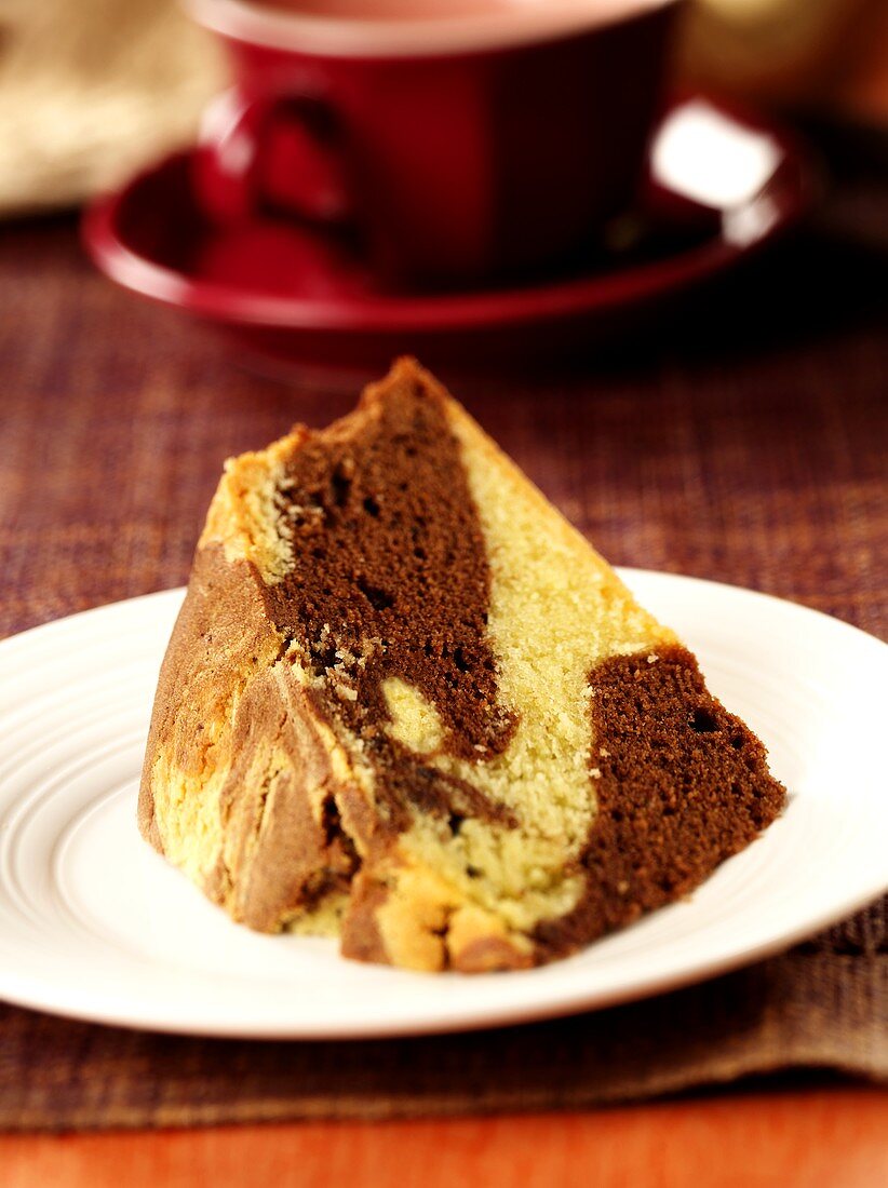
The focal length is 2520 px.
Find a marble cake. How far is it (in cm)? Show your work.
Position in the image: (429, 707)
Edge pixels: (201, 541), (686, 892)
Span in the image = √((686 − 201)² + (892 − 541)²) = 599 px
Actual span ≈ 8.6 cm
Depth = focal length × actual span / span in the image = 2520 × 8.6 / 599 = 36.2 cm
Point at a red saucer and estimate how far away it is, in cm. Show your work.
Position in the image: (499, 323)
Edge pixels: (119, 282), (796, 216)
Span in the image = √((796 − 119)² + (282 − 216)²) = 680 px
Actual span ≈ 14.3 cm
Depth = focal length × actual span / span in the image = 2520 × 14.3 / 680 = 53.0 cm
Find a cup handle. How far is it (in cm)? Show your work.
Position in the image: (271, 159)
Edge pixels: (199, 144), (347, 175)
Span in the image = √((347 − 199)² + (175 − 144)²) = 151 px
Actual span ≈ 3.1 cm
Depth = focal length × actual span / span in the image = 2520 × 3.1 / 151 = 51.7 cm
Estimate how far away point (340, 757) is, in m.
0.346
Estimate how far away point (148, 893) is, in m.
0.355
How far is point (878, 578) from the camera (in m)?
0.446
